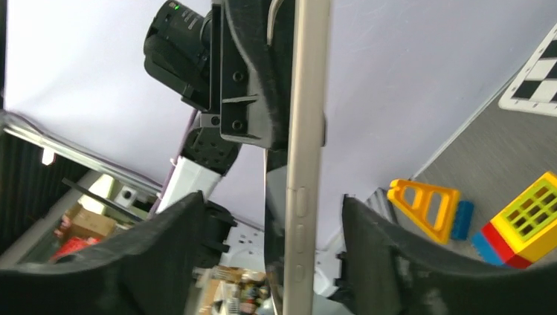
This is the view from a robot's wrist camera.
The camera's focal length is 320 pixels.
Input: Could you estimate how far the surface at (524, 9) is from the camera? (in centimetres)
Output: 60.1 cm
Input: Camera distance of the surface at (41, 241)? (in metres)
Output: 3.755 m
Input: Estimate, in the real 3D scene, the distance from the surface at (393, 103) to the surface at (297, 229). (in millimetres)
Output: 658 mm
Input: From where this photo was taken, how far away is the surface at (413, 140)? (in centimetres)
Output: 75.8 cm
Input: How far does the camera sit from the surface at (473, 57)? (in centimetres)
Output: 65.2 cm
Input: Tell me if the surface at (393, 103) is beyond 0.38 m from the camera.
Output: yep
